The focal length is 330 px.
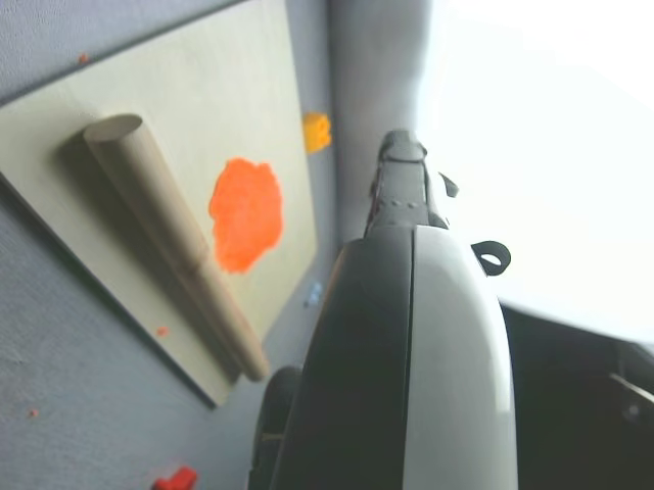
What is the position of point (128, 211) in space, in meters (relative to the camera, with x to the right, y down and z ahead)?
(-0.123, -0.025, 0.178)

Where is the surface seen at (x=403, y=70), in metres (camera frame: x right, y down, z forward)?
(0.052, -0.194, 0.342)

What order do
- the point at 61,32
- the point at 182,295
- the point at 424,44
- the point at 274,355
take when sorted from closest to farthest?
the point at 61,32, the point at 182,295, the point at 424,44, the point at 274,355

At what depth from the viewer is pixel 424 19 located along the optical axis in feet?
0.993

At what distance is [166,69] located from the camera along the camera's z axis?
0.177 meters

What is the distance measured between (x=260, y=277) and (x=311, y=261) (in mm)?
123

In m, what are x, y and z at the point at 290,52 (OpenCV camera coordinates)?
(-0.053, -0.173, 0.276)

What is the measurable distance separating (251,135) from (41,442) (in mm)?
235

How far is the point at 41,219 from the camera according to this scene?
5.54 inches

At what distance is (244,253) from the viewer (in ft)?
0.961

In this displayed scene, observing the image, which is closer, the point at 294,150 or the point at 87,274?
the point at 87,274

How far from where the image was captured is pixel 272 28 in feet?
0.806

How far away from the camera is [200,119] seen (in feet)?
0.681

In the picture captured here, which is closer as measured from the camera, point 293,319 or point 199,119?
point 199,119

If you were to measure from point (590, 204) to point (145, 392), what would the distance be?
1.605 feet

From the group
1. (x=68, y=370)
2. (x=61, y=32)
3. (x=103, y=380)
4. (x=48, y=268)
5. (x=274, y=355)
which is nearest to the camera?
(x=61, y=32)

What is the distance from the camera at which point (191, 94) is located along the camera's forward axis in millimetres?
197

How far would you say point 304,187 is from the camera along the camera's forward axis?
364mm

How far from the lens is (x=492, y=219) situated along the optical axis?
0.451m

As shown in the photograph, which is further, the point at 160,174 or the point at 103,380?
the point at 103,380

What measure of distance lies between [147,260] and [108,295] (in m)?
0.028

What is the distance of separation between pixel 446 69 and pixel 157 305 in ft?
1.109

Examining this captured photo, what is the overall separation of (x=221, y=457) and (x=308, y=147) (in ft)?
1.183
